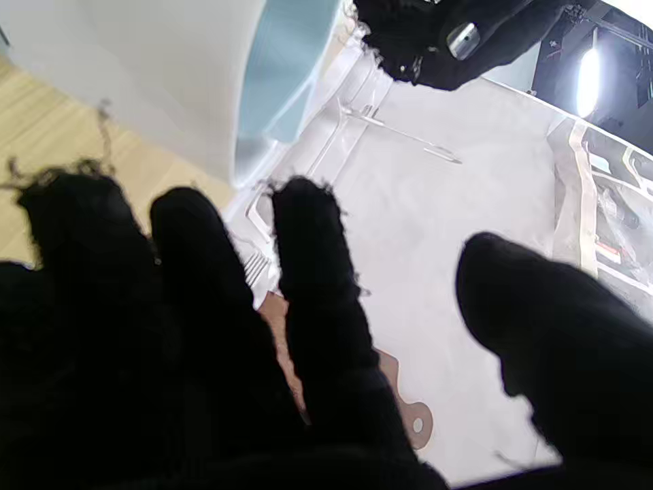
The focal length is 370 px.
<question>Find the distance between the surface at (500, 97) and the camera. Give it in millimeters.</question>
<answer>Approximately 1193mm</answer>
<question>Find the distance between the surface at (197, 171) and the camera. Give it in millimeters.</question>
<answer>Approximately 415mm</answer>
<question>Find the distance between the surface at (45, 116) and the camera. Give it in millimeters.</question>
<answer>Approximately 176mm</answer>
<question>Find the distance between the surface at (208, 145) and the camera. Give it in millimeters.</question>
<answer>Approximately 117mm</answer>
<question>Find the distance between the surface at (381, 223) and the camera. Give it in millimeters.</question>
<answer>Approximately 766mm</answer>
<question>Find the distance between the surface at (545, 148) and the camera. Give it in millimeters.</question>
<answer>Approximately 1092mm</answer>
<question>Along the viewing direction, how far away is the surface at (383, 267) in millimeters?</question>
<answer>Approximately 709mm</answer>
